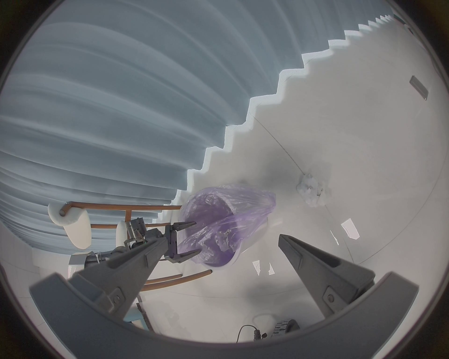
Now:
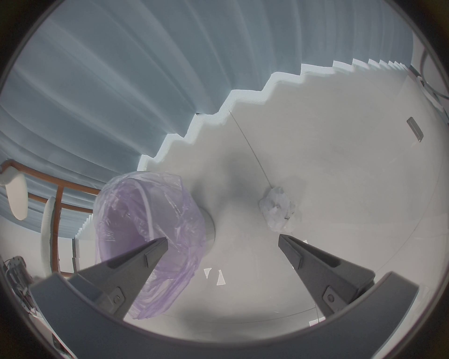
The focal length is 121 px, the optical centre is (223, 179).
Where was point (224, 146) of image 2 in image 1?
[258, 148]
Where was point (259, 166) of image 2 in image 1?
[291, 159]
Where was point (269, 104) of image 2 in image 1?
[286, 103]
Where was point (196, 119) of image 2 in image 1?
[228, 130]
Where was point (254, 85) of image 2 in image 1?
[268, 90]
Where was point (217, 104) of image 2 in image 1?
[242, 114]
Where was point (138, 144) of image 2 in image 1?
[186, 162]
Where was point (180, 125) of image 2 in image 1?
[218, 139]
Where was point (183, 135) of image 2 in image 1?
[222, 147]
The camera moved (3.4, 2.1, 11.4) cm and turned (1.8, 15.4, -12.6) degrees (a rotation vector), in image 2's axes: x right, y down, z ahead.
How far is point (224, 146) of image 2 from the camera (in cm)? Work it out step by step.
In image 1: (258, 148)
Lens distortion: small
Corrected for the turn = (258, 148) rotated by (-1.8, -15.4, 12.6) degrees = (230, 158)
Shift in y = 158 - 146 = 12 px
Pixels from centre = 158 - 179 = -21 px
Depth = (focal length · move down - pixels from centre · move ahead) / shift = (121 · 2.1 - (-21) · 11.4) / 12 = (254.1 - (-239.4)) / 12 = 493.5 / 12 = 41.1 cm
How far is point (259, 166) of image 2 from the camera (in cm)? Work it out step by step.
In image 1: (291, 159)
Lens distortion: too large to triangulate
Depth ≈ 34.9 cm
